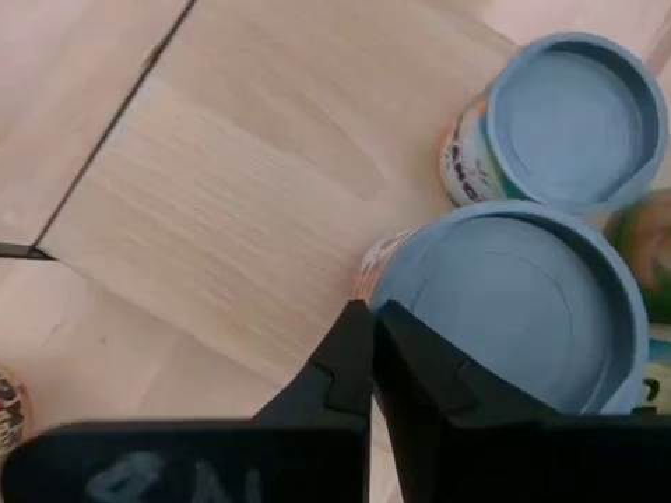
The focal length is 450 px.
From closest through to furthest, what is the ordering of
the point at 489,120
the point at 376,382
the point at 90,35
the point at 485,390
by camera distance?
the point at 485,390
the point at 376,382
the point at 489,120
the point at 90,35

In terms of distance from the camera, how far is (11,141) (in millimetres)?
240

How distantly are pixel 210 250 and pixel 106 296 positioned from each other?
0.08m

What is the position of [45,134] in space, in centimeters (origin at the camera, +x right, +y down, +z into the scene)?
(-15.6, -6.3, 24.1)

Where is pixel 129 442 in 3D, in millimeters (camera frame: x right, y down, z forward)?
(-16, 15, 34)

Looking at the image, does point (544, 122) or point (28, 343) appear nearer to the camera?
point (544, 122)

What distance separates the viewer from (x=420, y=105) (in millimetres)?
214

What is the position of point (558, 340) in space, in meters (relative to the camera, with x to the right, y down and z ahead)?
(0.054, 0.022, 0.112)

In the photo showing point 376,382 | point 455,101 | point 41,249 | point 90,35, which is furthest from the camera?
point 90,35

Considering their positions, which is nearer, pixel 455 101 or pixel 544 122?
pixel 544 122

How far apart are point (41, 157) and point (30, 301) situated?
3.03 inches

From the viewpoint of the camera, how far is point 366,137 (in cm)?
21.1

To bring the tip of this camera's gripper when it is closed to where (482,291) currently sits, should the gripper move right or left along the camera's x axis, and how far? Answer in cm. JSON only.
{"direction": "right", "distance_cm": 2.7}

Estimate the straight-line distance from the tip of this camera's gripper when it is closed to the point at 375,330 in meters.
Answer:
0.02

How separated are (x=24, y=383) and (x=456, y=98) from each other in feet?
0.85

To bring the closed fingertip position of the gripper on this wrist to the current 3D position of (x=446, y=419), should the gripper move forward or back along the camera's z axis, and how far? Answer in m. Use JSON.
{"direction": "back", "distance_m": 0.049}

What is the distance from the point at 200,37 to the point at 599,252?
18.7cm

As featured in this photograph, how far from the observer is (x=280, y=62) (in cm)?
21.0

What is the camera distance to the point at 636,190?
0.16m

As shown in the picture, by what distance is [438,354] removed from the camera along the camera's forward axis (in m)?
0.08

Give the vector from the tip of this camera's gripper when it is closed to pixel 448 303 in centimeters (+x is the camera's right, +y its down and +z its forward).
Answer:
(1.9, -0.6, 0.2)

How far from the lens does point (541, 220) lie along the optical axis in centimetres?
10.8

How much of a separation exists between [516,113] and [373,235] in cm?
7.7

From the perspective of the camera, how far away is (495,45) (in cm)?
21.9

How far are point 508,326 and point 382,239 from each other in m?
0.10

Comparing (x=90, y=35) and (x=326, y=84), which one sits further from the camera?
(x=90, y=35)

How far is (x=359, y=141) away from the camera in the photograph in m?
0.21
